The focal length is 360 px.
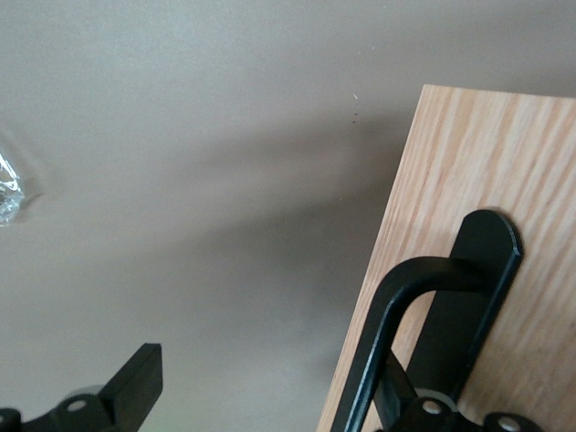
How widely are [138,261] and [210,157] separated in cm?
13.6

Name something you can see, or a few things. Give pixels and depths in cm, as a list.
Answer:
- black bar handle (379,326): 12.3 cm

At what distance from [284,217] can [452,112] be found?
0.764ft

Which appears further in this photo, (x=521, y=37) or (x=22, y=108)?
(x=521, y=37)

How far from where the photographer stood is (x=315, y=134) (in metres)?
0.342

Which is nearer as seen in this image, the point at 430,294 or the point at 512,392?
the point at 512,392

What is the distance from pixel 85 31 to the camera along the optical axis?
285mm

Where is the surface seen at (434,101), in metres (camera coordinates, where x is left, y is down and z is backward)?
(-0.070, -0.055, -0.170)

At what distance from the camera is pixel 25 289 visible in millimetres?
363

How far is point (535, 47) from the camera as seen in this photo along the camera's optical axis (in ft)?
1.103

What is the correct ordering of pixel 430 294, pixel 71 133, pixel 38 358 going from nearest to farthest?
pixel 430 294, pixel 71 133, pixel 38 358

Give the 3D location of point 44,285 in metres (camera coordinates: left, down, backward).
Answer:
(0.252, 0.072, -0.364)

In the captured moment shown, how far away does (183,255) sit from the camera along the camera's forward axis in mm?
373

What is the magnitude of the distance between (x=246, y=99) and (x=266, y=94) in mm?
18

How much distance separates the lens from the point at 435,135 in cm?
16.5

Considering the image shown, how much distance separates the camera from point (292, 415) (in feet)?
1.618

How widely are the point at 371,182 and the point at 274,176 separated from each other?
101 mm

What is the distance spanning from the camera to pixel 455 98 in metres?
0.156
